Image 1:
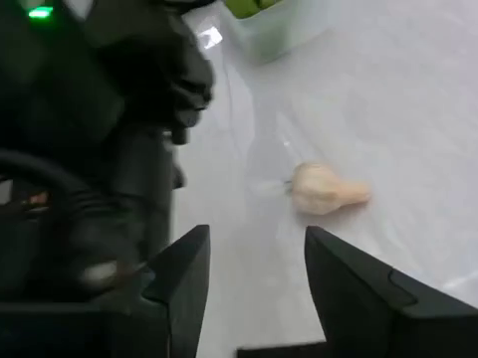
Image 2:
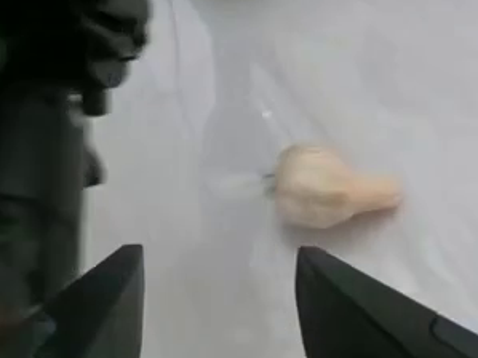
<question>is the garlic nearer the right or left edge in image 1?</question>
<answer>right</answer>
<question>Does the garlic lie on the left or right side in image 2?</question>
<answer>right</answer>
